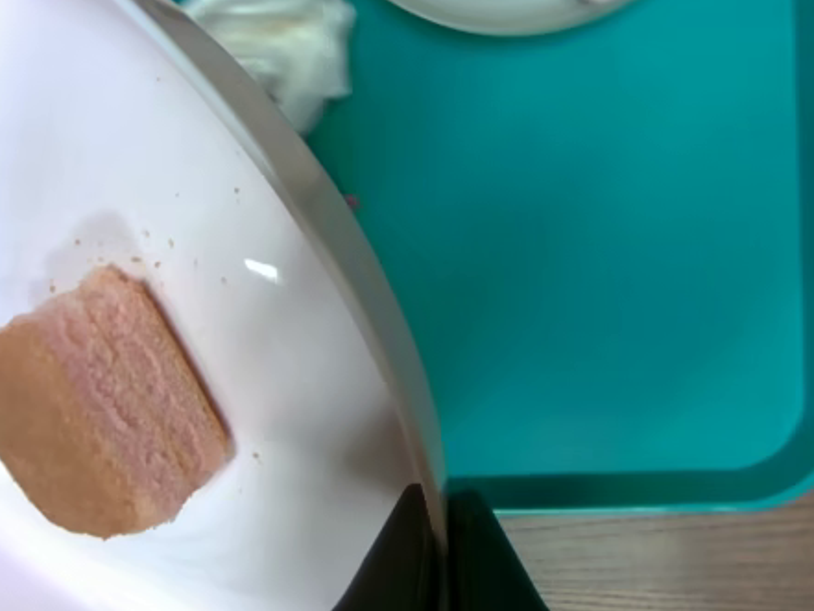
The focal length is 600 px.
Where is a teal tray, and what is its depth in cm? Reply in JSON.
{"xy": [598, 170], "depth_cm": 26.6}
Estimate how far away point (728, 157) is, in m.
0.255
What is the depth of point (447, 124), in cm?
27.6
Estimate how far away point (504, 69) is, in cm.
26.5
